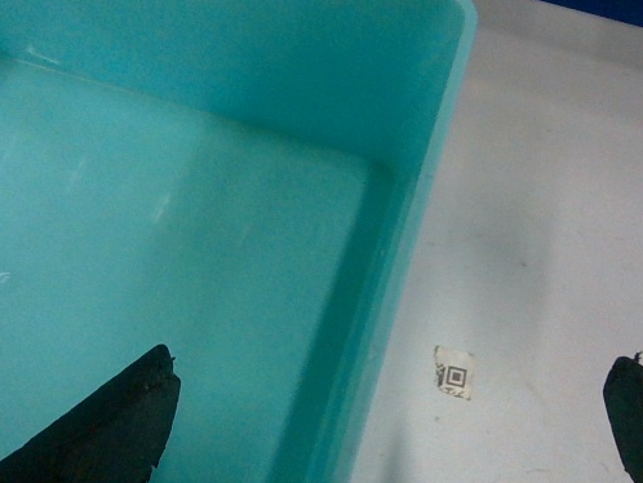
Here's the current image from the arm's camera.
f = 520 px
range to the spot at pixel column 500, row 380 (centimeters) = 21.0
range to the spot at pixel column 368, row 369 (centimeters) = 11.3
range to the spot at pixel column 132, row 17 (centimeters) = 22.3
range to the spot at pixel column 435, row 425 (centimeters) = 20.3
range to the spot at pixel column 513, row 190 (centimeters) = 24.8
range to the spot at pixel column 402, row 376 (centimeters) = 21.0
